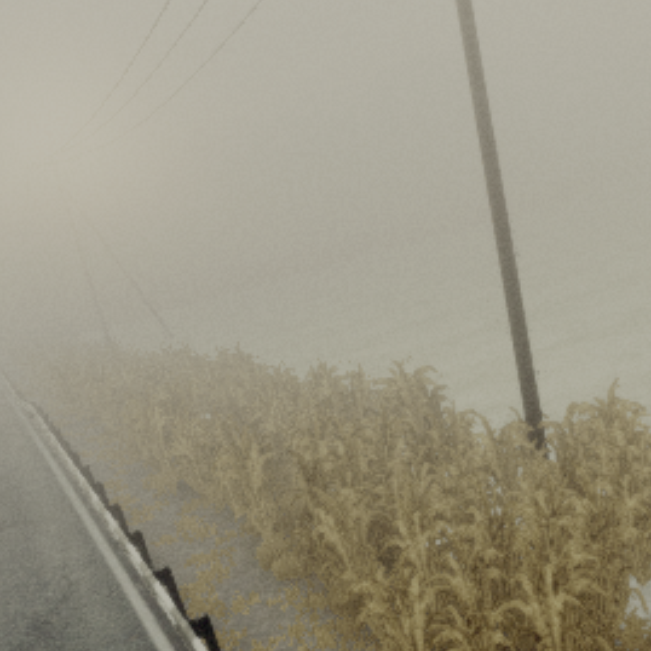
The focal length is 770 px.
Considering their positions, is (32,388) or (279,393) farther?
(32,388)

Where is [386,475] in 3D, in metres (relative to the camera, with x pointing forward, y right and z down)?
(12.72, 1.04, 2.50)

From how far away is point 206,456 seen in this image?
17353 mm

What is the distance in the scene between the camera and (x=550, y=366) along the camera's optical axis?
2080 cm

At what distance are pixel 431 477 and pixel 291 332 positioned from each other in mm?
29860

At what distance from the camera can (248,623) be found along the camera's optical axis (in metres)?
10.8

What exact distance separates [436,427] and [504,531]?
4.91 metres

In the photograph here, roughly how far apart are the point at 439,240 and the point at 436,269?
19.3 m

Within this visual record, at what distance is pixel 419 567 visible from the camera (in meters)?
9.25

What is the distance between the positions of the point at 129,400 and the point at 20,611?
9.61 meters

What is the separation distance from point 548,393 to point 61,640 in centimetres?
1201

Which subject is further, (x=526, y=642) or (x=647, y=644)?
(x=526, y=642)

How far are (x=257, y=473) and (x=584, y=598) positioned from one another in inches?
255

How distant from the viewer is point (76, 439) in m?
26.6

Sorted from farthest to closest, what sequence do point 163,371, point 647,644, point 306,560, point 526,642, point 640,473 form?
point 163,371 > point 306,560 > point 640,473 > point 526,642 > point 647,644

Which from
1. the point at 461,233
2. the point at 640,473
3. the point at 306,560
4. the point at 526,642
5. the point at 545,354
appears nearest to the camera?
the point at 526,642

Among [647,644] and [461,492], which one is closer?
[647,644]

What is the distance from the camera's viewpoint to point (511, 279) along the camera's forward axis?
1233 cm

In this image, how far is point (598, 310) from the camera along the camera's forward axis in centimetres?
2619
